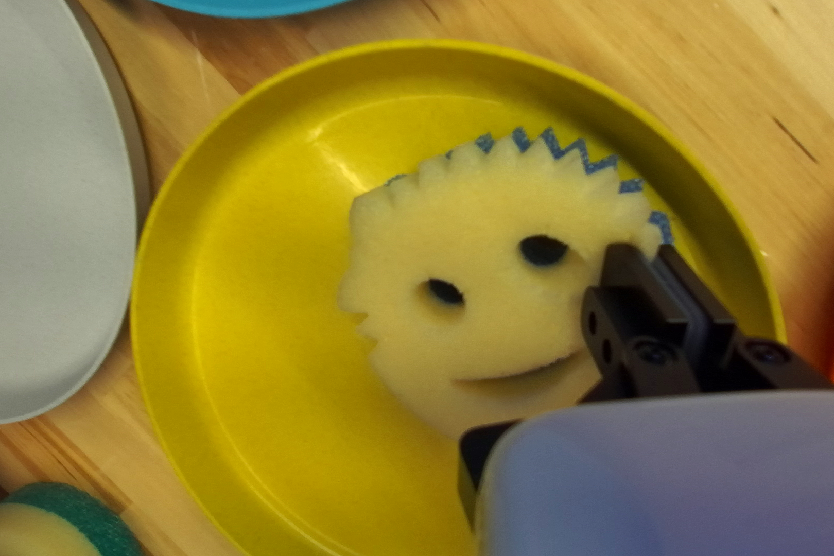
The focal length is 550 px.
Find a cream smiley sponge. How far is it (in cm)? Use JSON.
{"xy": [482, 232], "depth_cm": 15.6}
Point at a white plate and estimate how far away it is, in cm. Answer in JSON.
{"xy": [36, 184], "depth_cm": 25.3}
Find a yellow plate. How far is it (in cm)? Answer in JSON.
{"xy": [317, 471], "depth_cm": 26.0}
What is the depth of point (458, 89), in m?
0.193
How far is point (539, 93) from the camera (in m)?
0.183
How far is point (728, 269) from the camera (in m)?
0.183
